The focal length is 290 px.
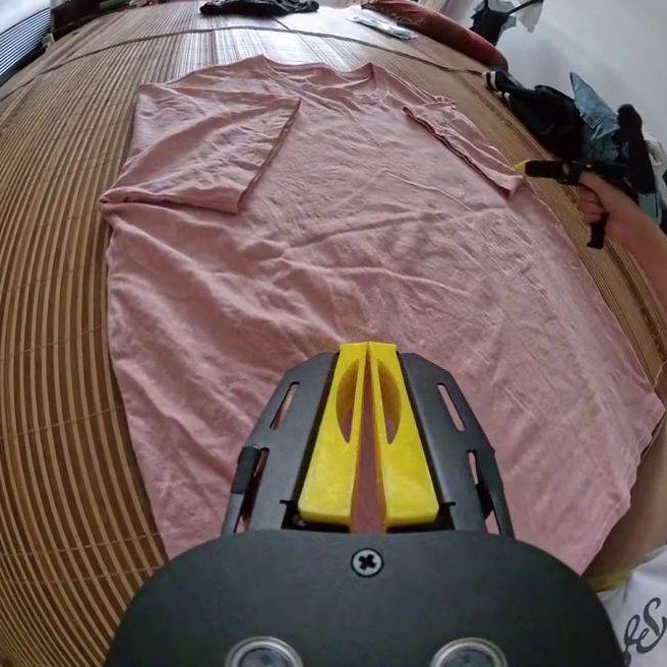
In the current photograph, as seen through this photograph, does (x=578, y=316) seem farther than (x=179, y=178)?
Yes

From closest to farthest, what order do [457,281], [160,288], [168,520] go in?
[168,520]
[160,288]
[457,281]

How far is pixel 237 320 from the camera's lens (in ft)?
1.348

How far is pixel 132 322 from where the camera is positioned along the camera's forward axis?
0.363 metres

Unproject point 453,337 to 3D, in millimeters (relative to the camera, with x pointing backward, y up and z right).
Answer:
(-508, -5, 226)

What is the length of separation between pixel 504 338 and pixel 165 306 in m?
0.633

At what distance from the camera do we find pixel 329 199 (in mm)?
562

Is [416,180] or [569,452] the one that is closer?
[569,452]

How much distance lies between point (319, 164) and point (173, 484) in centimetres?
66.8

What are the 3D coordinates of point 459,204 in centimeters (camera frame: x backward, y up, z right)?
(-67.2, 34.6, 32.4)

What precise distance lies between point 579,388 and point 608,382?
0.200 metres

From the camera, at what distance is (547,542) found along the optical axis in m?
0.380

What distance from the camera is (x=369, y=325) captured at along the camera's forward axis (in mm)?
464

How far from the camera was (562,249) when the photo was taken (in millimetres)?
769

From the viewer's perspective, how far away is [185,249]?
0.433m

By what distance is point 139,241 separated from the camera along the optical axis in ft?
1.328

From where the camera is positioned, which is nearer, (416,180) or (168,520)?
(168,520)

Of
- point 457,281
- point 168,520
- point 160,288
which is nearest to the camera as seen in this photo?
point 168,520

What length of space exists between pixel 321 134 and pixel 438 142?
41.2cm

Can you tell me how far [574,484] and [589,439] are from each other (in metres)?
0.133

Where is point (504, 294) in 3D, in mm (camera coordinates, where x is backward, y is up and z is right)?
(-590, 96, 396)

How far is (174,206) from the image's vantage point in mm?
451

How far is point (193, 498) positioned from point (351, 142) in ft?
2.684
